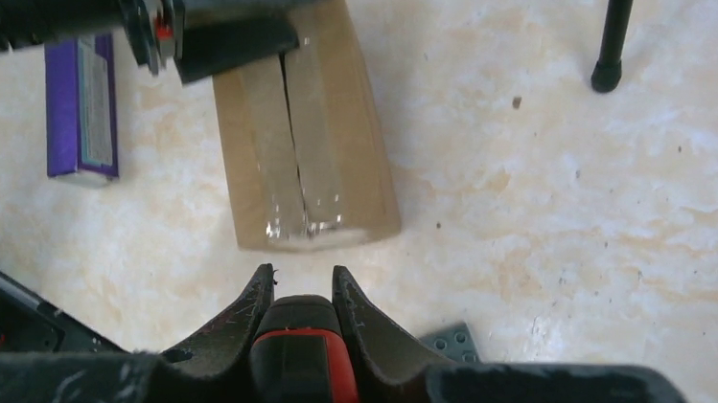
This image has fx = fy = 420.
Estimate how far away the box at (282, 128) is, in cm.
27.2
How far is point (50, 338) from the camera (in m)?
0.417
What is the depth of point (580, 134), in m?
0.321
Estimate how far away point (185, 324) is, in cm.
39.0
